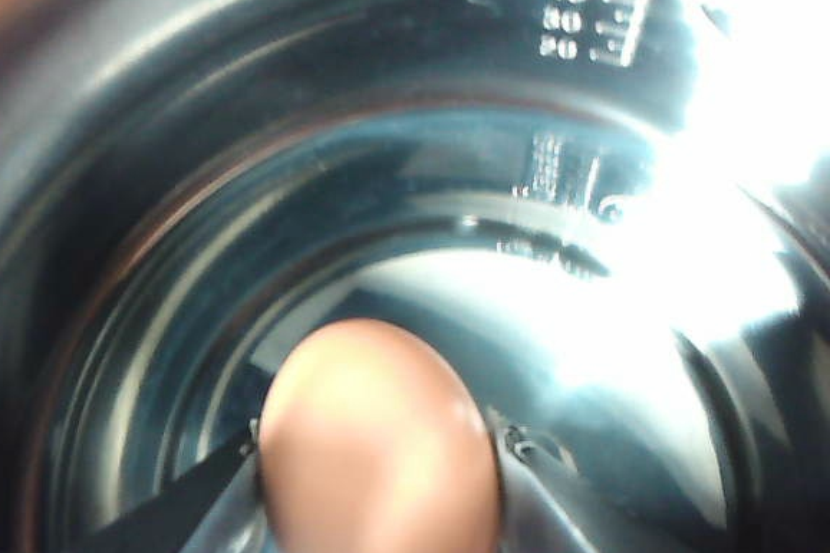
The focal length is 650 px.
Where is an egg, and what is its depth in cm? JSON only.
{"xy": [378, 463], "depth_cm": 11.9}
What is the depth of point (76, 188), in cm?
12.9
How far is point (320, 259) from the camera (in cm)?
17.1
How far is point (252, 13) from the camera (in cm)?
11.9
